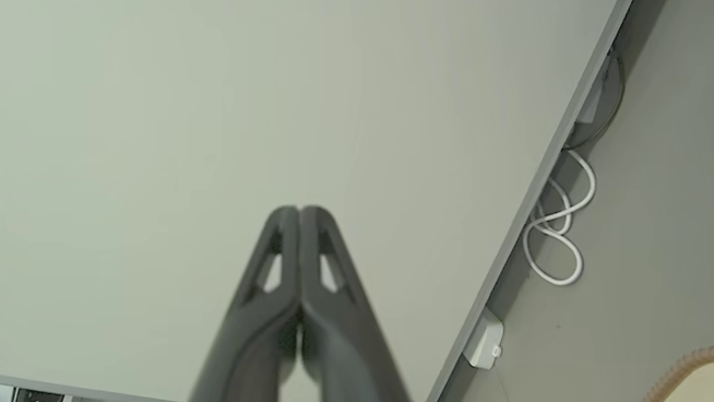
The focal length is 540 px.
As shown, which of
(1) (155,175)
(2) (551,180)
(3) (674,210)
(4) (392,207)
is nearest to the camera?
(3) (674,210)

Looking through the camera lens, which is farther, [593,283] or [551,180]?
[551,180]

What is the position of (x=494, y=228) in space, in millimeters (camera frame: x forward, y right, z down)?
(852, 209, 43)

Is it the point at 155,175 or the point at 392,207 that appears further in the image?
the point at 392,207

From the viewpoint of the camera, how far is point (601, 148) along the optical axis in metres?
0.804

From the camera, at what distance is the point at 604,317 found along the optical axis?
73.6 cm

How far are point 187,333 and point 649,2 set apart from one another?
2.809ft

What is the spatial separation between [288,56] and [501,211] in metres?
0.401

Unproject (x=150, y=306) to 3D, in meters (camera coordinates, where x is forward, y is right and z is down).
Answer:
(0.840, -0.339, 0.172)

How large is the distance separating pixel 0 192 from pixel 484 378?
0.863 metres

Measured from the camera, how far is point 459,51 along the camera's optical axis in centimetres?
70.9

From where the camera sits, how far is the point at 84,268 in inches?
31.12

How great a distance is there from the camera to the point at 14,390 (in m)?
0.902

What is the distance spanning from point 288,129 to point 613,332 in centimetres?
50.1

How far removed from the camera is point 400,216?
818mm

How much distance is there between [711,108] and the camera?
634 millimetres

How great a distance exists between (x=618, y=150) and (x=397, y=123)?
30.8 cm

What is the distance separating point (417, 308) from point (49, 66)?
66.4 centimetres

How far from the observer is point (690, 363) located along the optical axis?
0.423 metres

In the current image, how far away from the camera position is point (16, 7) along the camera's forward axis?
23.79 inches

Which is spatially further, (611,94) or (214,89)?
(611,94)

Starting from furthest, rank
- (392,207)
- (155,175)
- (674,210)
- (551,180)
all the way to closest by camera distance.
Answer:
(551,180) → (392,207) → (155,175) → (674,210)

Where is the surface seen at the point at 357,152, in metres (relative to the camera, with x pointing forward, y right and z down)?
(0.758, -0.002, -0.069)
